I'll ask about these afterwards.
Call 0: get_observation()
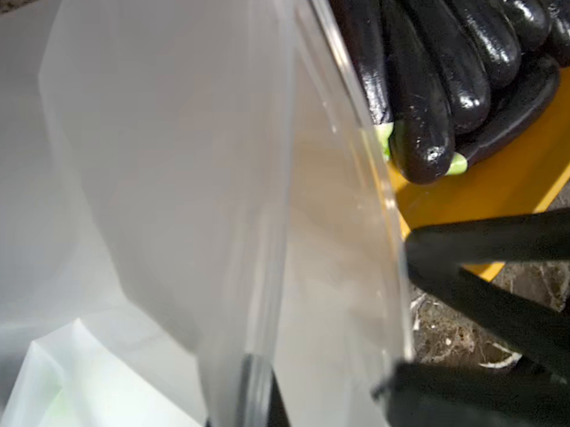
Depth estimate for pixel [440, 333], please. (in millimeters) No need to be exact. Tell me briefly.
It's 362 mm away.

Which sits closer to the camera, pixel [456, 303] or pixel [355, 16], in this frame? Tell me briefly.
Pixel [456, 303], I think.

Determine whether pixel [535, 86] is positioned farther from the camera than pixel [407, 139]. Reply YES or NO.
YES

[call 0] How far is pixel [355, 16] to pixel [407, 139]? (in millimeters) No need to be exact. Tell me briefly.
Close to 92 mm.

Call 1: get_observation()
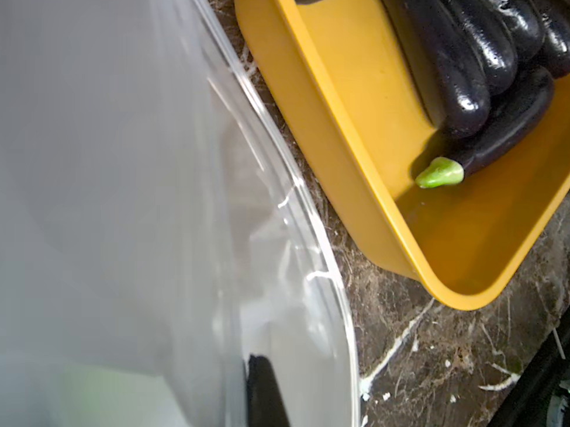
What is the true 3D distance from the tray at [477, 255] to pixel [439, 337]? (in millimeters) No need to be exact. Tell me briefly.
Roughly 93 mm in a straight line.

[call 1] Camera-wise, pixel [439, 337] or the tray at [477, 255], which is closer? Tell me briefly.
The tray at [477, 255] is in front.

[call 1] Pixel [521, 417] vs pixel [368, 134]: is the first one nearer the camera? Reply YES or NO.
NO

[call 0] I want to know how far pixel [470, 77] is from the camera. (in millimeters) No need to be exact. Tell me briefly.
The camera is 295 mm from pixel [470, 77].

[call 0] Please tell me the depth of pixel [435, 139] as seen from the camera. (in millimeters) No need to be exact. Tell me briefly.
I'd say 286 mm.

